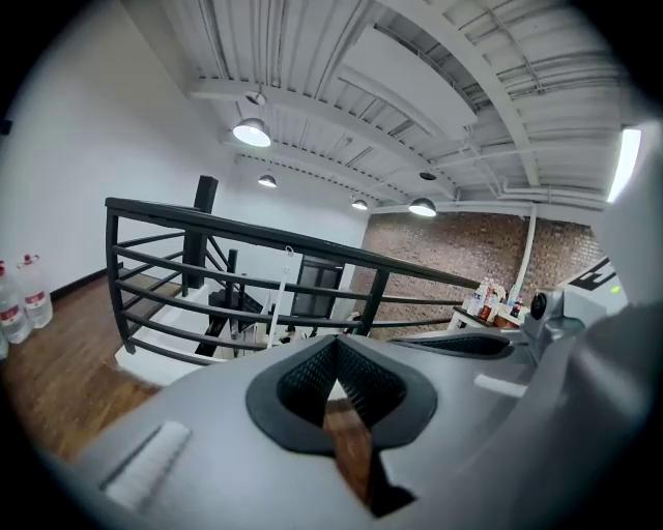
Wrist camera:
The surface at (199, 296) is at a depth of 1.37 m.
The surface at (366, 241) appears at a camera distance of 6.80 m.
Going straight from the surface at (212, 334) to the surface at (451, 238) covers 6.23 m.
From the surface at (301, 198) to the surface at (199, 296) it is 5.03 m.
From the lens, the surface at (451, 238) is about 3.22 m away.
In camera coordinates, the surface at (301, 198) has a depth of 5.57 m.
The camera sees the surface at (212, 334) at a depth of 3.07 m.
